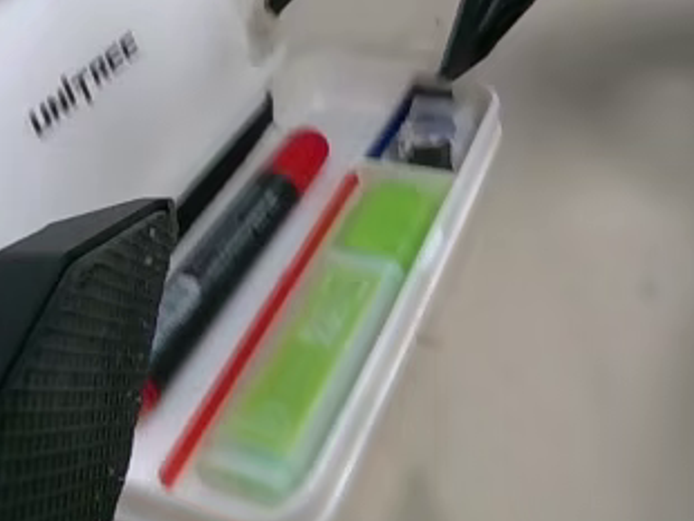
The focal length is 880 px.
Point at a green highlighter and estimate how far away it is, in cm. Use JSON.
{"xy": [269, 437], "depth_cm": 21.8}
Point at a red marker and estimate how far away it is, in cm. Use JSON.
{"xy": [220, 262], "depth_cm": 26.5}
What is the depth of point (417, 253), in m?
0.27
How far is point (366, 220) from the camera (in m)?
0.28
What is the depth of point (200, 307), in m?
0.25
